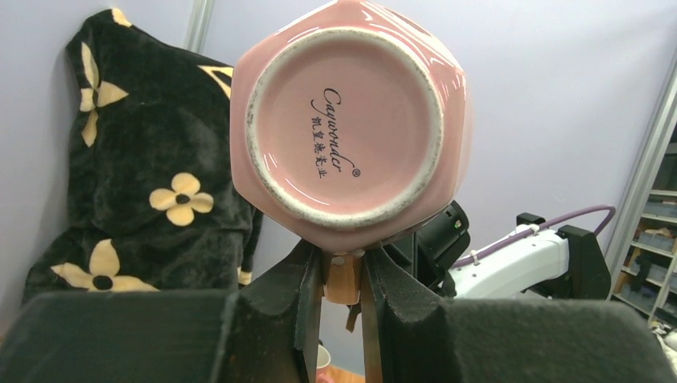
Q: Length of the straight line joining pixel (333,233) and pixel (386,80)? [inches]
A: 1.6 in
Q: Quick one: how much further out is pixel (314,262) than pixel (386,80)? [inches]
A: 1.0 in
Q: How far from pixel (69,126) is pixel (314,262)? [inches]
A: 27.5 in
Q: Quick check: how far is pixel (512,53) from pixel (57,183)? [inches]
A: 36.6 in
